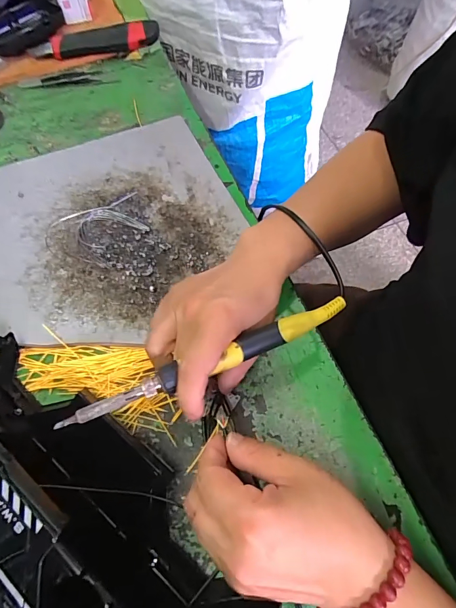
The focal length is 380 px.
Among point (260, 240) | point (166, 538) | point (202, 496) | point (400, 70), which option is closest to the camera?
point (202, 496)

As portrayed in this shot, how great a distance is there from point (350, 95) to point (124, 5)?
4.324 ft

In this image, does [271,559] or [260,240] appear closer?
[271,559]

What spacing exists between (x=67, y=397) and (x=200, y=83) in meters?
0.547

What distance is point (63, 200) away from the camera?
0.390 metres

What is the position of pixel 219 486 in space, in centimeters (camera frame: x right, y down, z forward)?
(-0.4, 9.9, 20.2)

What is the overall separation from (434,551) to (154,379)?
22.3 centimetres

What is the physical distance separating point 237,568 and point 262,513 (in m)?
0.030

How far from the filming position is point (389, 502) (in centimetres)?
26.5

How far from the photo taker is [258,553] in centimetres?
17.9

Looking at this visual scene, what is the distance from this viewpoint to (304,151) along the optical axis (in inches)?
31.74

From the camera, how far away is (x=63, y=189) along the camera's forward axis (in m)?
0.396

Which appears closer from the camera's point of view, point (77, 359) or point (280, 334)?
point (280, 334)

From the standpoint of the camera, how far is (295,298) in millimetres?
346

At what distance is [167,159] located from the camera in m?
0.417

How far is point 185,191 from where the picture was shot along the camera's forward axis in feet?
1.292

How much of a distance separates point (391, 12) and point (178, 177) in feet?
5.849

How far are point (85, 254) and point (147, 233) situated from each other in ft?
0.201

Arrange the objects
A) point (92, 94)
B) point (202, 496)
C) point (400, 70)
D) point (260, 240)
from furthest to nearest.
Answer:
point (400, 70), point (92, 94), point (260, 240), point (202, 496)

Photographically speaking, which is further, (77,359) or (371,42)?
(371,42)

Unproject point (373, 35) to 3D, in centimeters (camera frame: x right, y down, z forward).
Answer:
(64.6, -119.2, 167.0)

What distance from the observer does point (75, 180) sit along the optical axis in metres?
0.402

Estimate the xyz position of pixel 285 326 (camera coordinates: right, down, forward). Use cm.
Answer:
(4.2, 1.7, 26.8)
